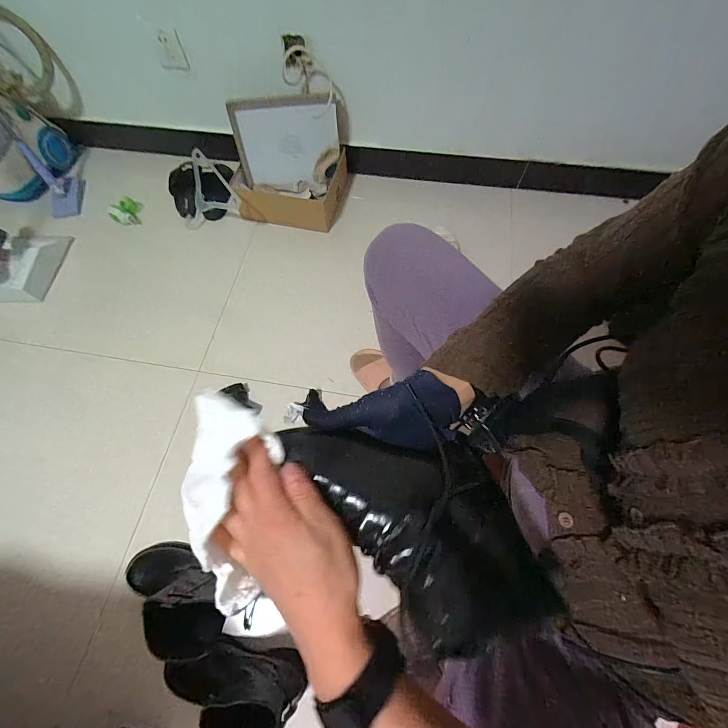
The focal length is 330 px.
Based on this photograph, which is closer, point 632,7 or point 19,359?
point 632,7

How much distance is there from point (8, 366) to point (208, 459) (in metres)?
1.030

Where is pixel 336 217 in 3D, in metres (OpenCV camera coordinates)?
(-0.088, -0.474, 1.083)

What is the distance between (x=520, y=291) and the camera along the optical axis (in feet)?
1.133

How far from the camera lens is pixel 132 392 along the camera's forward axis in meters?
0.910

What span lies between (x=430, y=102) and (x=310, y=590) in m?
1.125

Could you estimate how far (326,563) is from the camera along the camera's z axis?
0.229m

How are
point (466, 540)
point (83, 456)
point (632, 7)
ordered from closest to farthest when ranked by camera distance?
point (466, 540), point (632, 7), point (83, 456)

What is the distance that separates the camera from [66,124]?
1.138 m

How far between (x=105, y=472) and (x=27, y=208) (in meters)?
0.906

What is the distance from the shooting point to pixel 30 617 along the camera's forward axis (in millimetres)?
664

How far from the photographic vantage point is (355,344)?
36.90 inches

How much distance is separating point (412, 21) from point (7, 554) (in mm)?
1349

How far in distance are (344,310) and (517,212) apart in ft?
2.324

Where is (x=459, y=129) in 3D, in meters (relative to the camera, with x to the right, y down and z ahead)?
(0.282, -0.692, 0.987)

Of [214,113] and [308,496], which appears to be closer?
[308,496]

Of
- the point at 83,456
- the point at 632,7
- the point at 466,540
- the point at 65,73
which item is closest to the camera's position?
the point at 466,540

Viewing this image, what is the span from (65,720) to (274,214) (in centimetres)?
122.4

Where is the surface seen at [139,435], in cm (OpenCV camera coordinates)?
(-59.6, 19.0, 88.6)

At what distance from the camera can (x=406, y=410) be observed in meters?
0.316

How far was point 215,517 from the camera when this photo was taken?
252 millimetres

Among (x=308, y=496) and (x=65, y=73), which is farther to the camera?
(x=65, y=73)

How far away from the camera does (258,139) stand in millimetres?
1013
